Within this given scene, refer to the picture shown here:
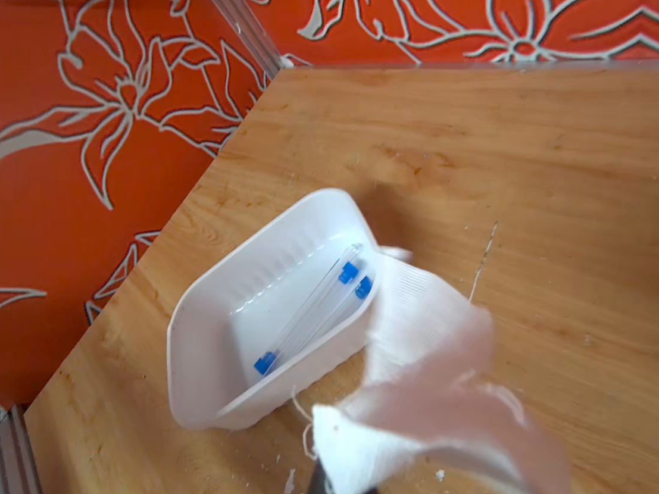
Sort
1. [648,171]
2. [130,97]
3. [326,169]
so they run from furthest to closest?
[130,97]
[326,169]
[648,171]

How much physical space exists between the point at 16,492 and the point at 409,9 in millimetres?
807

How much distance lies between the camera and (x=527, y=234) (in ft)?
1.169

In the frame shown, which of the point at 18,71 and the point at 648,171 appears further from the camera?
the point at 18,71

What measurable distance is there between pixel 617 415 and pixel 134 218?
29.08 inches

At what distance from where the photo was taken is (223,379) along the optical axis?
444mm

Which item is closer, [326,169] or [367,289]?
[367,289]

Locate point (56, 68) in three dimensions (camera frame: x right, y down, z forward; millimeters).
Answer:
(-408, -250, 611)

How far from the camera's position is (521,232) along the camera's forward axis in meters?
0.360

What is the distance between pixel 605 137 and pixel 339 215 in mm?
266

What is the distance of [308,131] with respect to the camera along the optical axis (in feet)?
2.074

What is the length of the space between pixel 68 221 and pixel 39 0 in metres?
0.302

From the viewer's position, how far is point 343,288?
0.429m

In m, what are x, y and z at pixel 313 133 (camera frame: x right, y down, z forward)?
(-0.024, -0.166, 0.622)

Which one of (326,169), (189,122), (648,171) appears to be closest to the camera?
(648,171)

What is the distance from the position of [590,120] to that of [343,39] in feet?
1.385

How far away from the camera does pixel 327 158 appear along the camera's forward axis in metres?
0.572

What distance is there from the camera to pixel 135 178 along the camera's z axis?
2.367 ft

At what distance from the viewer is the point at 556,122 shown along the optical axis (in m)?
0.399

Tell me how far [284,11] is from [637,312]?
0.670 metres

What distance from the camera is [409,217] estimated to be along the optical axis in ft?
1.432

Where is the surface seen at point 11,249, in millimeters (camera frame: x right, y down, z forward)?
(-484, 4, 627)

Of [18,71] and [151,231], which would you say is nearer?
[18,71]
